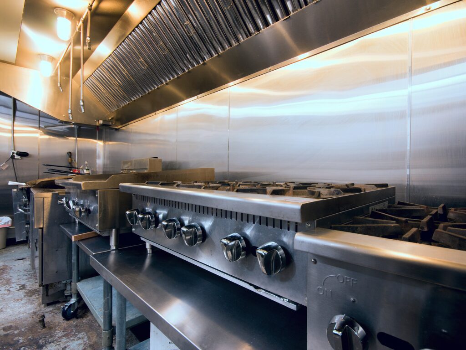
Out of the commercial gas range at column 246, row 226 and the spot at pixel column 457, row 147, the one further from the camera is the spot at pixel column 457, row 147.
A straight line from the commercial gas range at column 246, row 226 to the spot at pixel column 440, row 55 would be 153.4 cm long.
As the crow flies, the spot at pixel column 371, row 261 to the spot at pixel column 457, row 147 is 127.7 cm.
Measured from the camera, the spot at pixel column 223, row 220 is 116.1 cm away.
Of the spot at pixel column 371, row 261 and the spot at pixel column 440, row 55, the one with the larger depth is the spot at pixel column 440, row 55.
